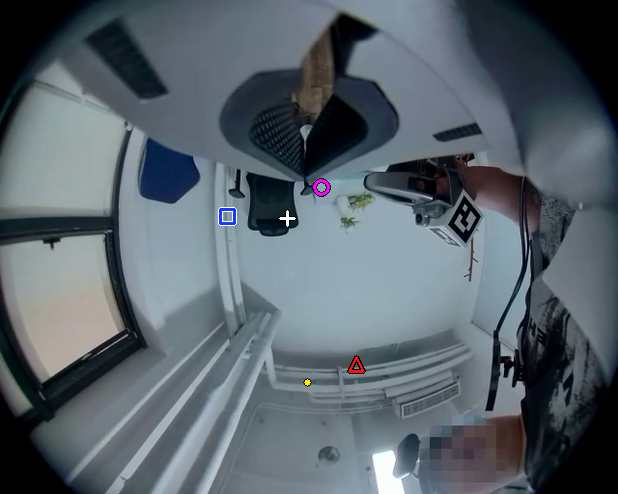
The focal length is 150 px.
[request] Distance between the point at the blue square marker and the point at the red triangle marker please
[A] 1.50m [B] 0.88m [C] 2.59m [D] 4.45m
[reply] C
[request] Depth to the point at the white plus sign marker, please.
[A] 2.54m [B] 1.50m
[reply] B
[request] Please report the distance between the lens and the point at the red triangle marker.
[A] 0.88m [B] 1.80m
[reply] B
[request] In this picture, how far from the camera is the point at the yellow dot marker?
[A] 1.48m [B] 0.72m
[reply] A
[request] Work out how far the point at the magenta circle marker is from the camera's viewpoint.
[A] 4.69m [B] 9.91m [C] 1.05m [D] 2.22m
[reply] C
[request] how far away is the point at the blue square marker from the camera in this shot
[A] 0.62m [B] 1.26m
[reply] B
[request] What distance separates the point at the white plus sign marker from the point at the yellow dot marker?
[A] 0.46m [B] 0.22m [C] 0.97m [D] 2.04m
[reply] D
